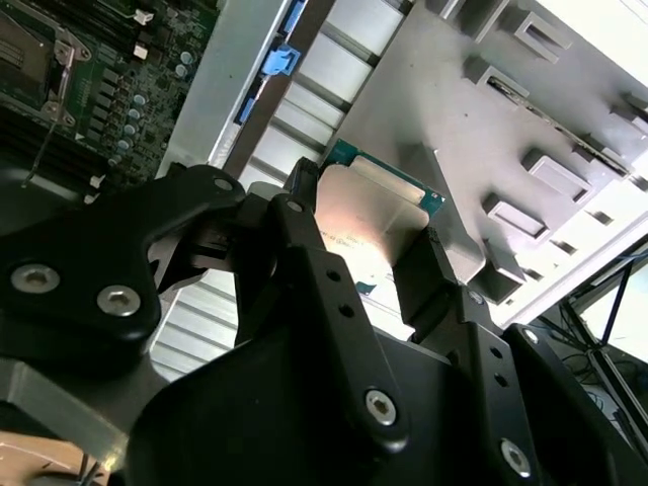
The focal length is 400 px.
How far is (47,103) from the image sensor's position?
11.69 inches

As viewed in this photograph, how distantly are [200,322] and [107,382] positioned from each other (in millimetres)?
414

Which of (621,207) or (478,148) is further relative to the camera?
(621,207)

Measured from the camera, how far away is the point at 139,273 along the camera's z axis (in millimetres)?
72

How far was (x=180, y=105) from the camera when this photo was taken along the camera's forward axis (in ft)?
0.976

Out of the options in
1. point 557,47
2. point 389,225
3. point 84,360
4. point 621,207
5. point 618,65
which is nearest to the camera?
point 84,360

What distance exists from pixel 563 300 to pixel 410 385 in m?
1.488

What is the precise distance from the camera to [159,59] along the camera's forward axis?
0.274m

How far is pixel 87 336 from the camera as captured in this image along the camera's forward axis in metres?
0.060

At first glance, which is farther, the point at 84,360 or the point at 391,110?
the point at 391,110

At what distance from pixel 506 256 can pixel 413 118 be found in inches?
6.16

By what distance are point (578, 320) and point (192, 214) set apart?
4.841ft

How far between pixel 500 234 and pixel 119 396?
0.360 m

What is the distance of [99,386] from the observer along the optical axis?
0.204 feet

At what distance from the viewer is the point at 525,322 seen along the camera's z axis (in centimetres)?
43.6

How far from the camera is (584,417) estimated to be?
3.45 inches

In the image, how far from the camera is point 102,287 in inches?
2.61

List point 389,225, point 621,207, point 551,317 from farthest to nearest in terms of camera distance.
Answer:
point 551,317 > point 621,207 > point 389,225

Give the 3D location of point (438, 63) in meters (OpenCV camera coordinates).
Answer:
(0.083, -0.127, 0.285)

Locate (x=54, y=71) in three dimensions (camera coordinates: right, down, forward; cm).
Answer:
(-19.3, -12.2, 28.5)

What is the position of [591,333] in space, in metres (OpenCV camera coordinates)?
(0.865, 0.299, 1.277)

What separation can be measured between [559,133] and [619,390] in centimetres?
114.5

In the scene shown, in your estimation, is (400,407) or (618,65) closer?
(400,407)
